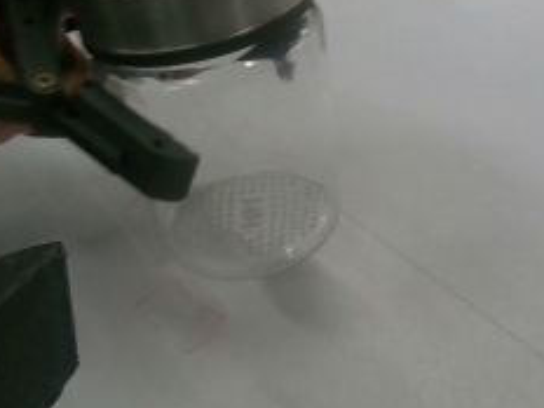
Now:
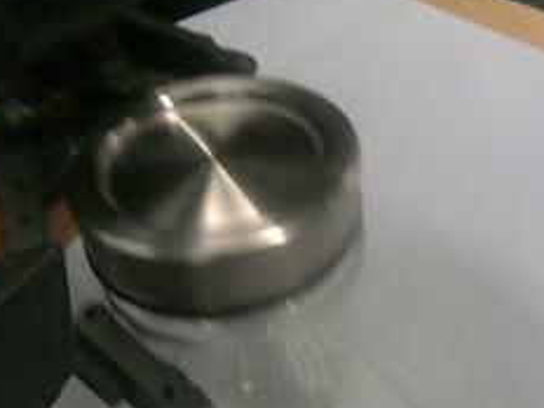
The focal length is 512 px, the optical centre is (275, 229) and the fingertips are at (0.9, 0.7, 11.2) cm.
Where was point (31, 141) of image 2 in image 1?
out of view
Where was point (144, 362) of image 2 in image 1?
[137, 124]
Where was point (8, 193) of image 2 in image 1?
[13, 4]
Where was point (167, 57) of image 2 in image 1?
out of view
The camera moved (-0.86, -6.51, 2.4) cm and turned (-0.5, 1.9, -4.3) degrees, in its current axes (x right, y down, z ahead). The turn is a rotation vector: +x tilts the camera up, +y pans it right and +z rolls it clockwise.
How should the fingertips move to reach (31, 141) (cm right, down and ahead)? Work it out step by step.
In image 1: out of view, so can't triangulate
Depth ≈ 13.7 cm
Right of the camera = (x − centre x) × depth ÷ focal length = (31 − 275) × 13.7 ÷ 512 = -6.5 cm
Down from the camera = (y − centre y) × depth ÷ focal length = (141 − 229) × 13.7 ÷ 512 = -2.4 cm
From the fingertips = (right, down, depth) − fingertips = (-6.5, -2.4, 13.7) − (0.9, 0.7, 11.2) = (-7.4, -3.1, 2.5) cm
Between the fingers? no
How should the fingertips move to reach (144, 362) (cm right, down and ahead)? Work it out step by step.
In image 1: (137, 124)
Lens distortion: small
With the camera's turn undone = (137, 124) rotated by (0.5, -1.9, 4.3) degrees = (127, 108)
Disparity in y = 108 − 362 = -254 px
Pixels from centre = 108 − 229 = -121 px
Depth = (focal length × move down − pixels from centre × move ahead) ÷ disparity = (512 × (-6.51) − (-121) × 2.4) ÷ (-254) = (-3333.12 − (-290.4)) ÷ (-254) = -3042.72 ÷ (-254) = 12.0 cm
Right of the camera = (x − centre x) × depth ÷ focal length = (144 − 275) × 12.0 ÷ 512 = -3.1 cm
Down from the camera = (y − centre y) × depth ÷ focal length = (362 − 229) × 12.0 ÷ 512 = 3.1 cm
From the fingertips = (right, down, depth) − fingertips = (-3.1, 3.1, 12.0) − (0.9, 0.7, 11.2) = (-4.0, 2.4, 0.8) cm
Between the fingers? no
